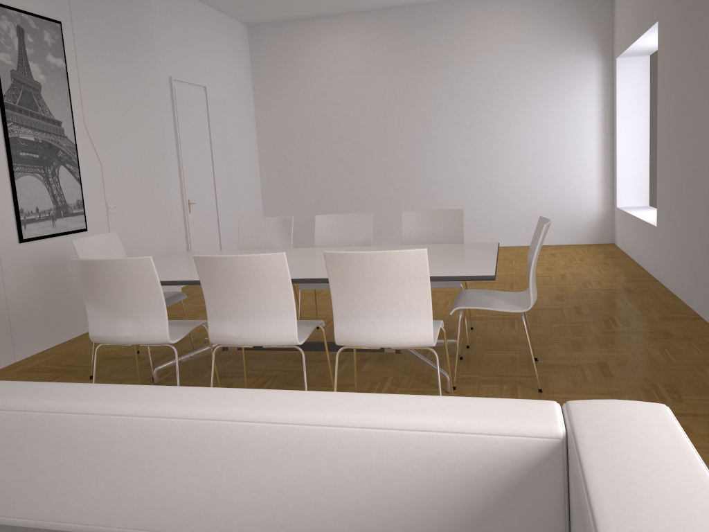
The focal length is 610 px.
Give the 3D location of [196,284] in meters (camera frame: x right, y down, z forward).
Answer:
(-0.89, 0.18, 3.45)

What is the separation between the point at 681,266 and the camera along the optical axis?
5.17 m

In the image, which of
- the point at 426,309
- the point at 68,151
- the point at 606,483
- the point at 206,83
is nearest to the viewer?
the point at 606,483

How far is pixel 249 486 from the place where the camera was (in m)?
1.14

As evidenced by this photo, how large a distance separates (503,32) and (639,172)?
2641 millimetres

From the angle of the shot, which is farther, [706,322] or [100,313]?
[706,322]

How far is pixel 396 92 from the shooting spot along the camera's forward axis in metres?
8.94

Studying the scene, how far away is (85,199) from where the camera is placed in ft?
17.8

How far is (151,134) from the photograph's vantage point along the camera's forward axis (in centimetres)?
645

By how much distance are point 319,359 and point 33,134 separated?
289 centimetres

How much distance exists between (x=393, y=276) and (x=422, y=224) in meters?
2.02

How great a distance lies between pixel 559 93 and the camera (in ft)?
27.6

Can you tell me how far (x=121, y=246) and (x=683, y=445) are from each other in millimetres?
4174

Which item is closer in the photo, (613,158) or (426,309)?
(426,309)

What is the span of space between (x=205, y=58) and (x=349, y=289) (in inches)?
242

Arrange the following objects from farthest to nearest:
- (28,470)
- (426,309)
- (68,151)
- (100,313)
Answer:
(68,151) > (100,313) > (426,309) > (28,470)

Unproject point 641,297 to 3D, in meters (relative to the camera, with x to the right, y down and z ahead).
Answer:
(2.51, 0.39, 5.38)

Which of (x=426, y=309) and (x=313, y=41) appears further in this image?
(x=313, y=41)

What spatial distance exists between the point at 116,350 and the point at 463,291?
8.96 feet

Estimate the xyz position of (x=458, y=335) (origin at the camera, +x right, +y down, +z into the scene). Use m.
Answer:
(0.59, 0.47, 3.47)

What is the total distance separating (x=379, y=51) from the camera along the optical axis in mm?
8909

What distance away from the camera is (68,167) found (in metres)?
5.21

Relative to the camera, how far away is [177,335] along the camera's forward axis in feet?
10.8
